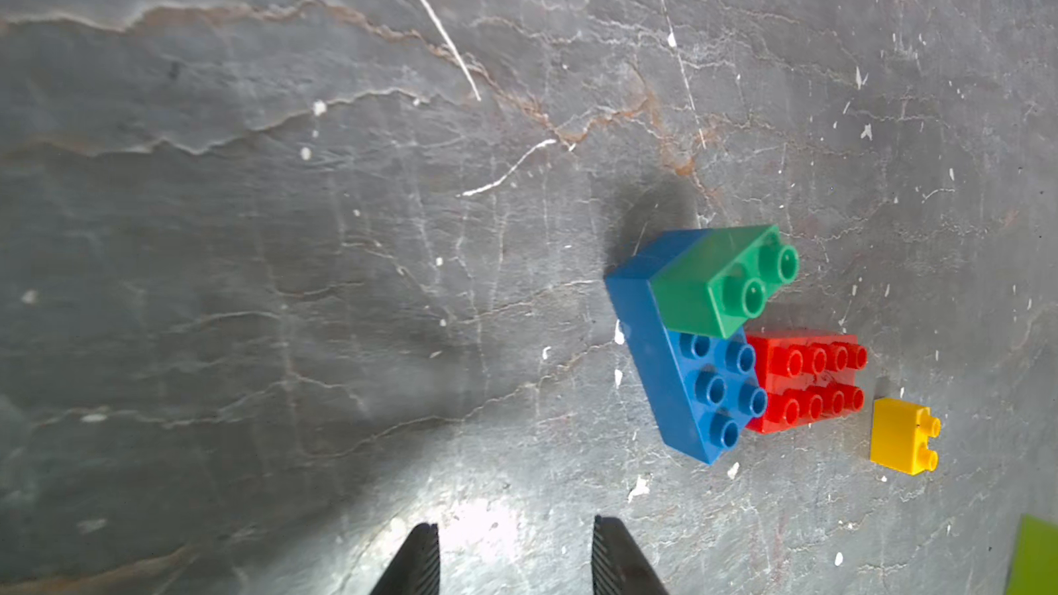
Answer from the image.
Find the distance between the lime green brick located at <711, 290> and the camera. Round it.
11 cm

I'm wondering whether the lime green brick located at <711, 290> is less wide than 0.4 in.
Nope

